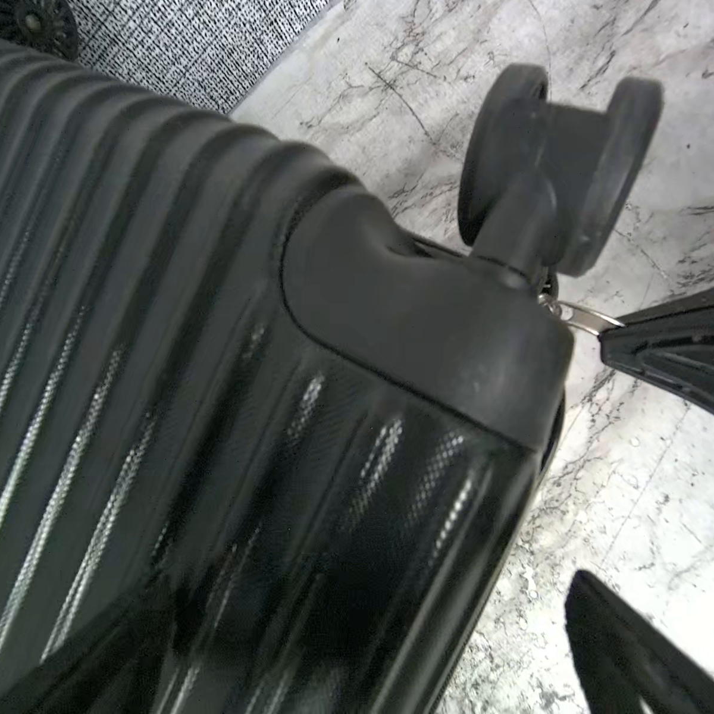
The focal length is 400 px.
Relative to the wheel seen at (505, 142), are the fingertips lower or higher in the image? Lower
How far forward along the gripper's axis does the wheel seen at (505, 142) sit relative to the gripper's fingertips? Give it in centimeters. Roughly 3.1 centimeters
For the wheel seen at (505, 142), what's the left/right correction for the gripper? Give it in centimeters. Right 3.1 centimeters
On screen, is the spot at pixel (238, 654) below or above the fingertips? Below
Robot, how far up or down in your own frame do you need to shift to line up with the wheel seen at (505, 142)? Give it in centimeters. Up 8.8 centimeters
